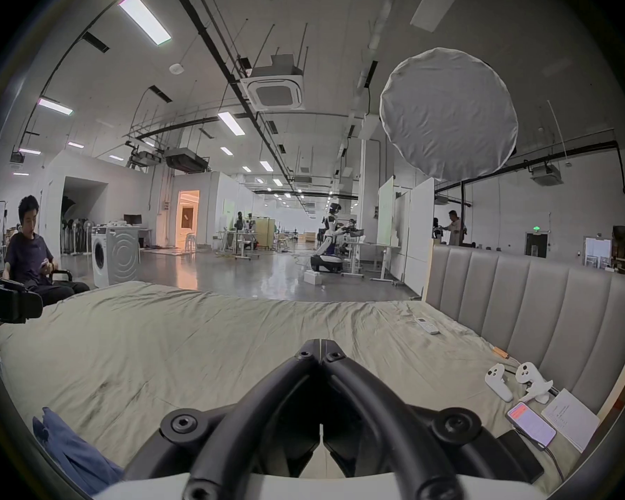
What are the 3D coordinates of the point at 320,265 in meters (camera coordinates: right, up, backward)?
(0.183, -0.341, -4.334)

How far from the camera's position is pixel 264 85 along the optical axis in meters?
2.480

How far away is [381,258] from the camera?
548.2cm

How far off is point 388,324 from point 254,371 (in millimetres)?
569

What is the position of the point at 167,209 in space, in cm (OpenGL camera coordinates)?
(-566.3, 162.7, -636.1)

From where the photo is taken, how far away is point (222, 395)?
0.333 m

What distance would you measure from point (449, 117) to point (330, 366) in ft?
4.211

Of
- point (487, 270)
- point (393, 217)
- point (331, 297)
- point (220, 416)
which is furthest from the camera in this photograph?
point (393, 217)

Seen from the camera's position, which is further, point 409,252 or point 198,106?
point 198,106

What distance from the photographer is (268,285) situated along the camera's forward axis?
316.2 centimetres

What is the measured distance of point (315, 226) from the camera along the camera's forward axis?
7.757m

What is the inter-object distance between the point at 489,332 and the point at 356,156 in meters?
7.459

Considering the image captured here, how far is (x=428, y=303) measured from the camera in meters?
0.992

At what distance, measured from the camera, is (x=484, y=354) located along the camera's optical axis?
442 mm

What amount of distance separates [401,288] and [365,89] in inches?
176.08

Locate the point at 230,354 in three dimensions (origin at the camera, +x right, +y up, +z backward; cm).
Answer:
(-24.4, -30.3, -50.0)

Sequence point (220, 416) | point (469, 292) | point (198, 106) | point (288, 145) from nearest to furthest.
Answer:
point (220, 416) < point (469, 292) < point (198, 106) < point (288, 145)

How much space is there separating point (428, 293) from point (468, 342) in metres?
0.487

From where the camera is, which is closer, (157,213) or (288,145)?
(157,213)

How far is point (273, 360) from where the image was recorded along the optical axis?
50.4 centimetres

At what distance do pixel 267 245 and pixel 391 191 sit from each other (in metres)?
5.023

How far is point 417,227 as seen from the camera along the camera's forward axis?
288.6 cm

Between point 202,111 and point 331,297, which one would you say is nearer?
point 331,297
